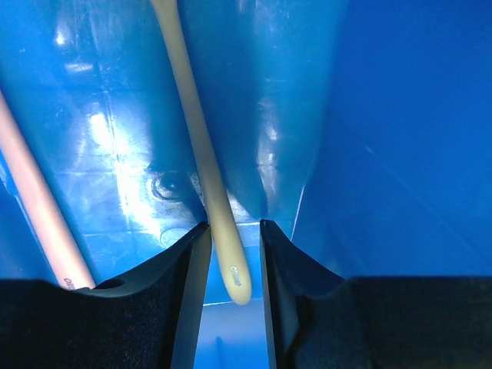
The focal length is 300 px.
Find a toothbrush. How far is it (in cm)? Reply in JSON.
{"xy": [71, 270], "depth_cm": 14.0}
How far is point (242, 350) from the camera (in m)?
0.172
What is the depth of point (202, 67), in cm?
10.7
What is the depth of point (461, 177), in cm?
6.5
